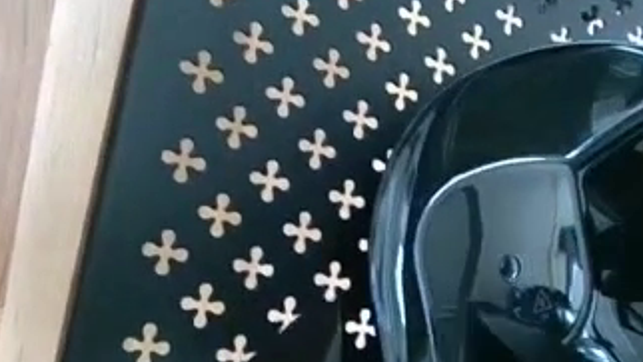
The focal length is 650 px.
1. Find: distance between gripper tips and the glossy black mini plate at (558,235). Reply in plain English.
Measured at the fingertips, my distance to the glossy black mini plate at (558,235) is 1.4 in.
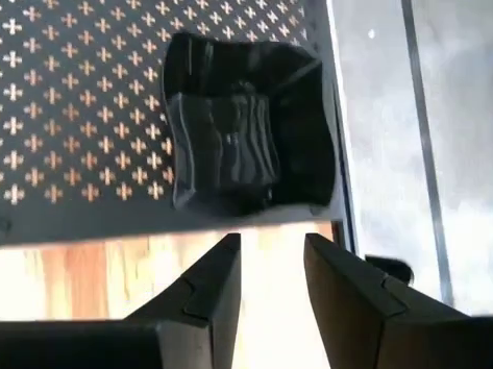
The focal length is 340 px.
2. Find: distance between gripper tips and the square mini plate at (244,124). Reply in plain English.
Measured at the fingertips, my distance to the square mini plate at (244,124) is 4.1 in.
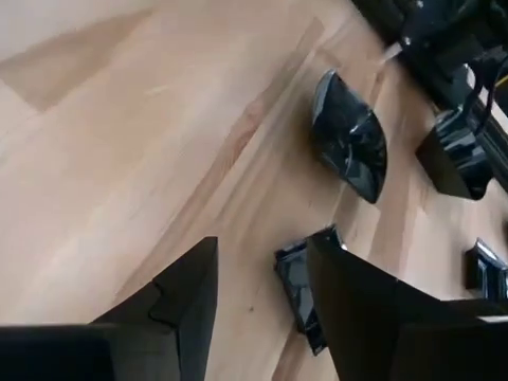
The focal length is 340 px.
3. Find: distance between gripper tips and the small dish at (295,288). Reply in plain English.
Measured at the fingertips, my distance to the small dish at (295,288) is 4.2 in.
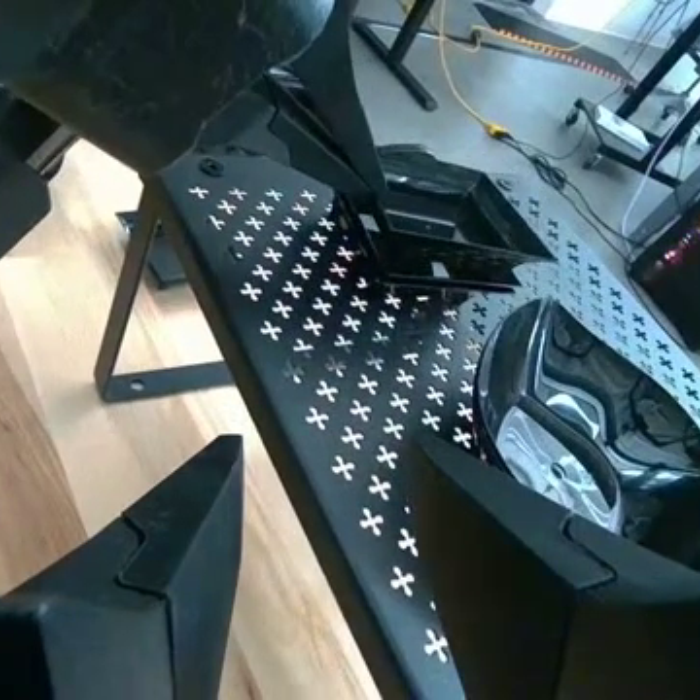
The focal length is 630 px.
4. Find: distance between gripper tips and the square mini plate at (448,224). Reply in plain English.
Measured at the fingertips, my distance to the square mini plate at (448,224) is 6.3 in.
